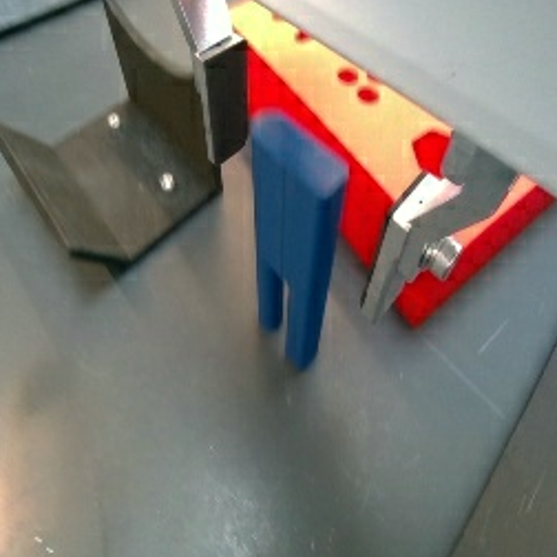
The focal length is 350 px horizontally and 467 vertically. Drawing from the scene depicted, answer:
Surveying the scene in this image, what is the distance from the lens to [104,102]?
304 mm

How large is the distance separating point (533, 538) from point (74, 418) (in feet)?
0.701

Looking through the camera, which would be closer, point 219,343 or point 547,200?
point 219,343

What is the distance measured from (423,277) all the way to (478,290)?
6.1 cm

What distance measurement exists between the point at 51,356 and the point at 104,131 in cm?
14.6

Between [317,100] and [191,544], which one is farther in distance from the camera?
[317,100]

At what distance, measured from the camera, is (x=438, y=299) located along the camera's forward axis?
201mm

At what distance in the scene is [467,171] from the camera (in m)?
0.086

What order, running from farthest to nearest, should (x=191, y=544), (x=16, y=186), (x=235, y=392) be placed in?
(x=16, y=186)
(x=235, y=392)
(x=191, y=544)

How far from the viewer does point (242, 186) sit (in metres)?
0.258

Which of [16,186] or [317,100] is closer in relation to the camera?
[317,100]

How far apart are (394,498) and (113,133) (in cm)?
27.2

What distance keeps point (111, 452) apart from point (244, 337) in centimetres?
8.2

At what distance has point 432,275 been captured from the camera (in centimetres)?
17.8

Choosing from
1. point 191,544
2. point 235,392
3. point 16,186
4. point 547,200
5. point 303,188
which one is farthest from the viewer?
point 16,186

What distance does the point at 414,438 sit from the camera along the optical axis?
17.8cm

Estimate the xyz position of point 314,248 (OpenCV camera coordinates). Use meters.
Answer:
(0.014, -0.008, 0.130)

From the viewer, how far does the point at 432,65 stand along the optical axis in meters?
0.067

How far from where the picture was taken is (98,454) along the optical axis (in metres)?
0.171

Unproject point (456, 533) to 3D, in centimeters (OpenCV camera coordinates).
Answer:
(8.2, 8.8, 15.9)

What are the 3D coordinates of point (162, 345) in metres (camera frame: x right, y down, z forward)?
(-0.067, 0.029, 0.199)

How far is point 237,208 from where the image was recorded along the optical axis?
248mm

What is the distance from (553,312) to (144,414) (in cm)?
24.4
